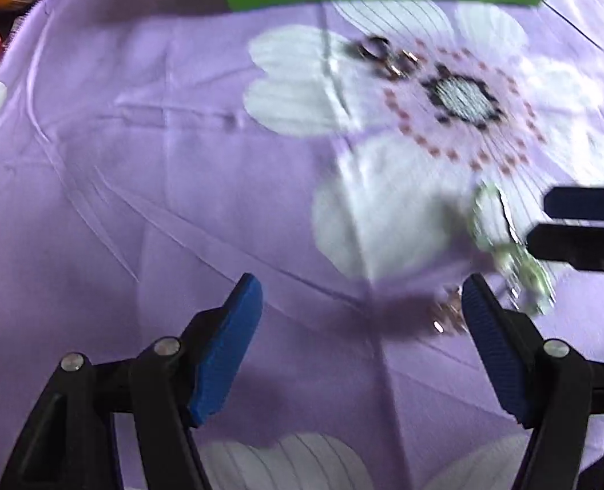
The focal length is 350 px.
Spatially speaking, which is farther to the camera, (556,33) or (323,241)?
(556,33)

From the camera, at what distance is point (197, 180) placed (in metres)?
0.176

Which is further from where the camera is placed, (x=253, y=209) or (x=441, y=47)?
(x=441, y=47)

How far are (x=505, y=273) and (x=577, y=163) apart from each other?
9.9 cm

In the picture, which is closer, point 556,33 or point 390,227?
point 390,227

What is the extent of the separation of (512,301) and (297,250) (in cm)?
11.0

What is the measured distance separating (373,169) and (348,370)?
100 mm

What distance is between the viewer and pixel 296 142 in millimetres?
180

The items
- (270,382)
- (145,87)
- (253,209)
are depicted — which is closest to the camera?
(270,382)

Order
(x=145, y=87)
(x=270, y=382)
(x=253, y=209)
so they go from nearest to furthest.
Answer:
(x=270, y=382), (x=253, y=209), (x=145, y=87)

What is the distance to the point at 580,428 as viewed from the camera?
0.044 meters

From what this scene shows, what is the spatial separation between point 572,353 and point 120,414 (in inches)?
7.33

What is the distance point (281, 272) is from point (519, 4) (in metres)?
0.297

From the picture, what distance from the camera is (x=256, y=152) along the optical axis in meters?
0.180

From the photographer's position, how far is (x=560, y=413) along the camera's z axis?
0.050 m

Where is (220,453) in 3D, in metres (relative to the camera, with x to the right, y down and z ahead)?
(-0.041, 0.098, 0.141)

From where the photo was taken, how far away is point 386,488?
0.131 meters

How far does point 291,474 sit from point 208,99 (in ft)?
0.664

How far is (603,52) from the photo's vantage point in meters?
0.196

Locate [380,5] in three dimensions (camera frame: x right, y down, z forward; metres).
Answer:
(0.053, -0.175, 0.210)

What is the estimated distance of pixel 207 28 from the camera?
20.8 cm

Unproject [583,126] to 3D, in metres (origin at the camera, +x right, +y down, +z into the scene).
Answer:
(0.193, -0.076, 0.176)

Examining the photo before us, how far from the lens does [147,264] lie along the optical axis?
16.5 cm
